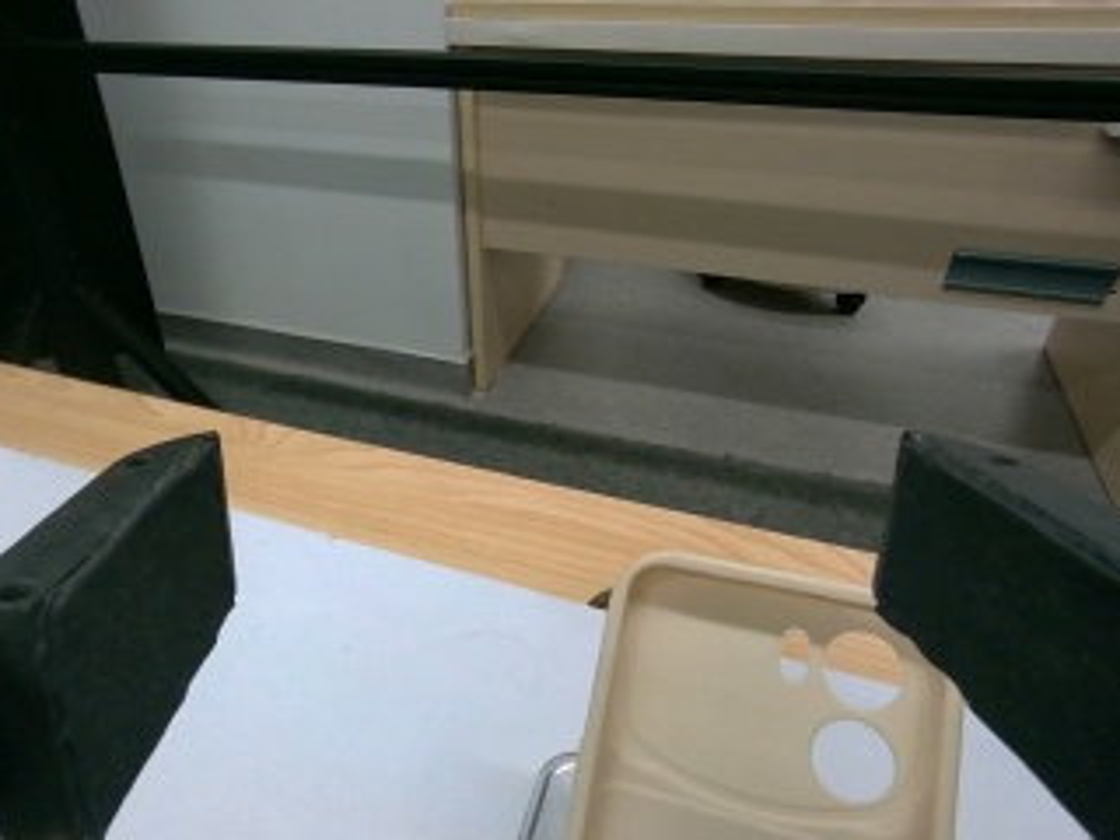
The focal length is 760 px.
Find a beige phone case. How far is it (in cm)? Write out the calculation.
Position in the image: (778, 712)
Edges: (597, 694), (960, 717)
Size in the image = sqrt((960 - 597)^2 + (717 - 694)^2) = 364 px
Real size ≈ 8.1 cm
Depth = focal length * real size / size in the image = 760 * 8.1 / 364 = 16.9 cm
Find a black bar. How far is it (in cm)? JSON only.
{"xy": [799, 82], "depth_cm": 81.4}
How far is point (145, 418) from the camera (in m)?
0.502
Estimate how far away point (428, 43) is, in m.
1.224
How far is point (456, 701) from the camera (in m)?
0.293
